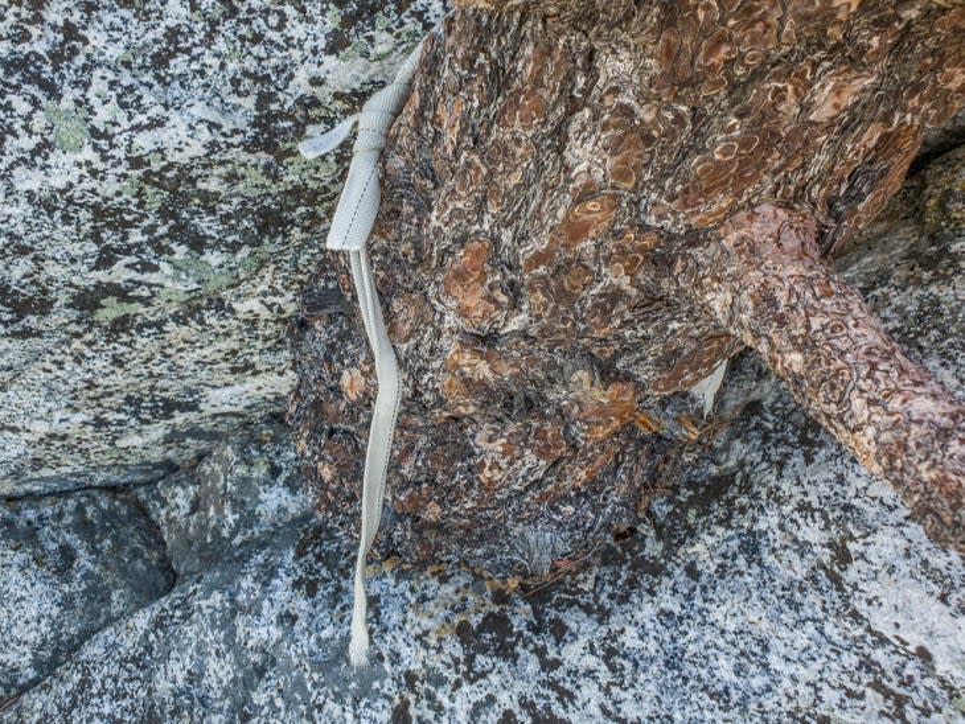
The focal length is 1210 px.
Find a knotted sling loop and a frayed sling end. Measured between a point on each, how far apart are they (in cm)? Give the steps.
Knotted sling loop: at (368, 297), depth ≈ 78.0 cm
Frayed sling end: at (358, 625), depth ≈ 88.4 cm
Difference across the image ≈ 23.5 cm
Depth difference = 88.4 − 78.0 = 10.4 cm
Total distance = √(difference across the image² + depth difference²) = √(23.5² + 10.4²) = 25.7 cm
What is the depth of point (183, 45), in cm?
74.9
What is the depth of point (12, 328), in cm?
89.2
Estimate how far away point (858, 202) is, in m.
0.68
